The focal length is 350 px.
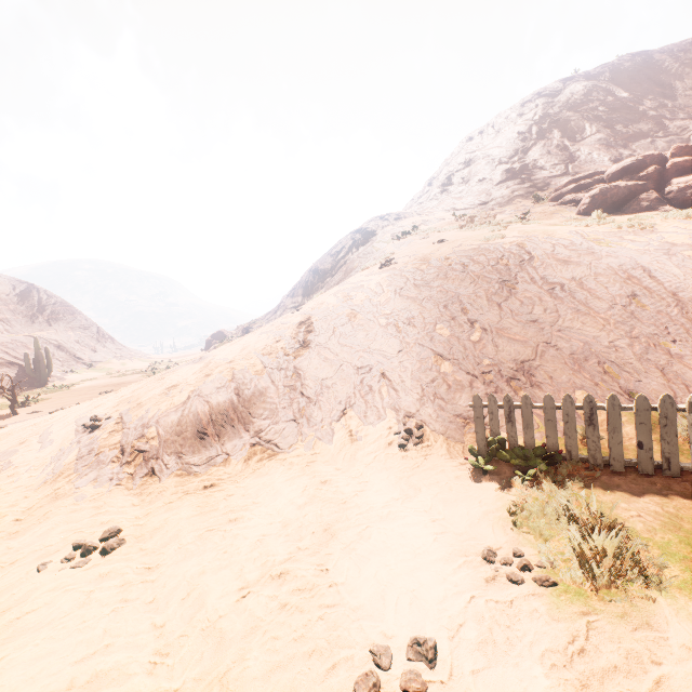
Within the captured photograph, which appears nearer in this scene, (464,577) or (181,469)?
(464,577)

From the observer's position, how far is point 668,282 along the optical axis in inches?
308

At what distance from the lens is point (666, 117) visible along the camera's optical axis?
2717cm

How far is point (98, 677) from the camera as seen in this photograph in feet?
8.43

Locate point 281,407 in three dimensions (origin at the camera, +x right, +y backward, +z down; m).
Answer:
(-1.37, -7.38, 1.30)

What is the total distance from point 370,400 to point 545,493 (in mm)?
3561

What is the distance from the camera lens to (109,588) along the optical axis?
3.51m

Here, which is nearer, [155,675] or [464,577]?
[155,675]

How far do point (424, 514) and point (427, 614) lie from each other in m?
1.40

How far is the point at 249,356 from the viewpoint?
8.80 metres

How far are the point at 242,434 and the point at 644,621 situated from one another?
20.1 ft

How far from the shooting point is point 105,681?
2.54 m

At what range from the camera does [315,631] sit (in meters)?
2.71

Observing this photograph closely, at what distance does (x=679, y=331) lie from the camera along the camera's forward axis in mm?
6938

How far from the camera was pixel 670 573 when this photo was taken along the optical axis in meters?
2.86

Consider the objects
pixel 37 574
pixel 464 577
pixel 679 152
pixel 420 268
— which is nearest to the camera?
pixel 464 577

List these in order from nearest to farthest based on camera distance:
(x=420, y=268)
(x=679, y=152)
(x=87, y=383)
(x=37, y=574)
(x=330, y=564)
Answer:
(x=330, y=564) < (x=37, y=574) < (x=420, y=268) < (x=679, y=152) < (x=87, y=383)

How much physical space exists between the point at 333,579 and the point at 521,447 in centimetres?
335

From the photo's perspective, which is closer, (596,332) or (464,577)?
(464,577)

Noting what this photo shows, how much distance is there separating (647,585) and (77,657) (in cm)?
458

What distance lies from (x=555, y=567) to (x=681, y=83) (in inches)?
1884

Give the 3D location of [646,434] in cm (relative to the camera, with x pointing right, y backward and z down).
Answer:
(376, -434, 110)

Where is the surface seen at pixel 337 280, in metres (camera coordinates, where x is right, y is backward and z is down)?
(-0.49, -21.00, -3.97)
